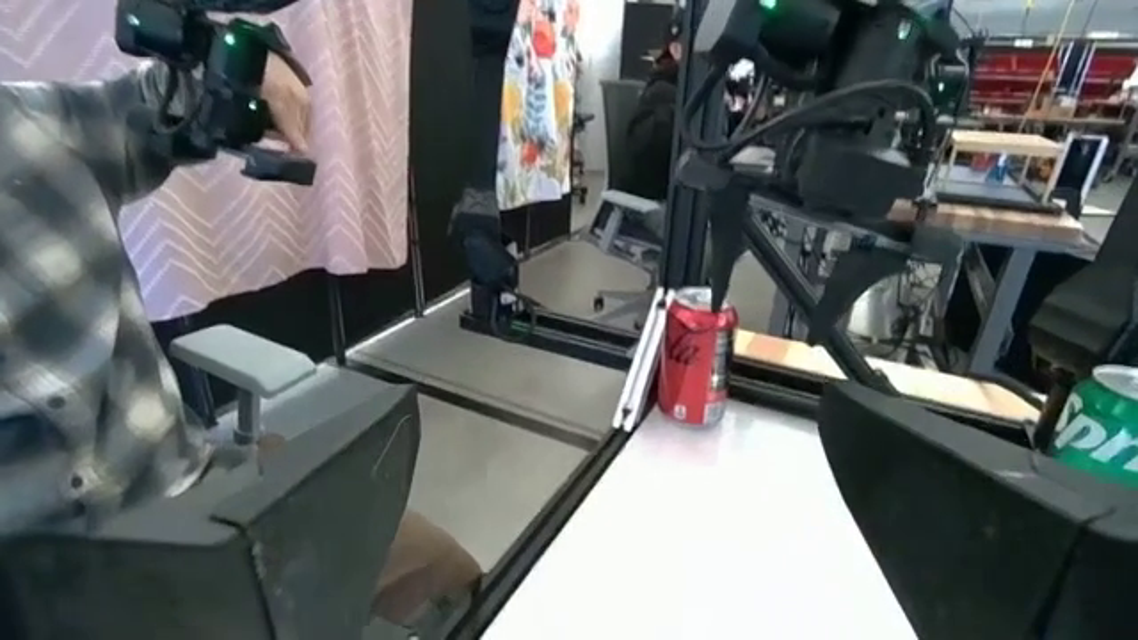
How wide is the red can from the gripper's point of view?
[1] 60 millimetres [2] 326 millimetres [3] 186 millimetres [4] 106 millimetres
[1]
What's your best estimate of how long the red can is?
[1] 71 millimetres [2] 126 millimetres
[2]
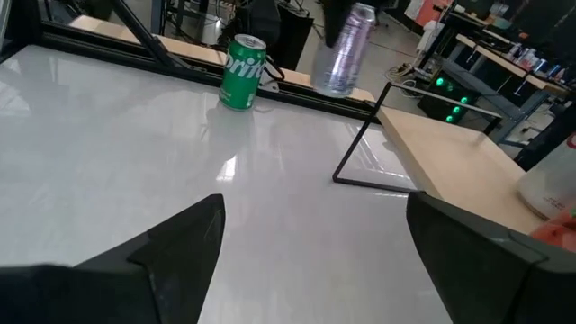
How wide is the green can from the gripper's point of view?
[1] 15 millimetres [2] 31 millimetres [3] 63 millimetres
[3]
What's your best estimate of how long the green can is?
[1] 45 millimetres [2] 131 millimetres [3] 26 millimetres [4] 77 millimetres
[2]
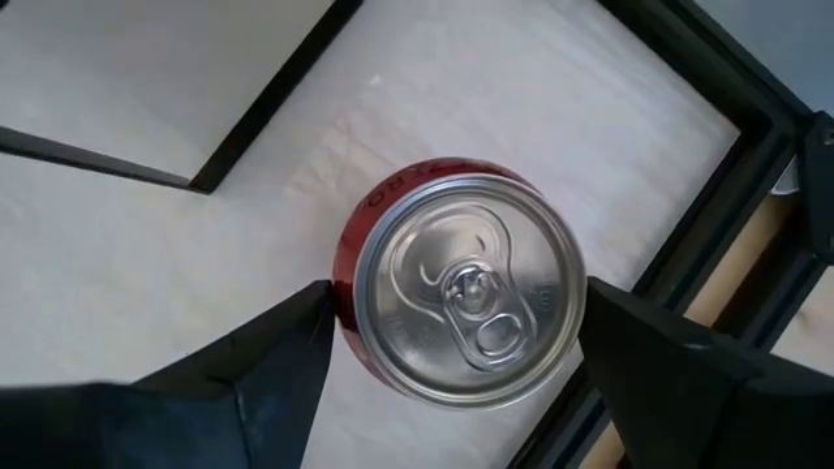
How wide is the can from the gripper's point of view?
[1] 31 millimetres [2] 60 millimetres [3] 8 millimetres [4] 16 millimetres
[2]
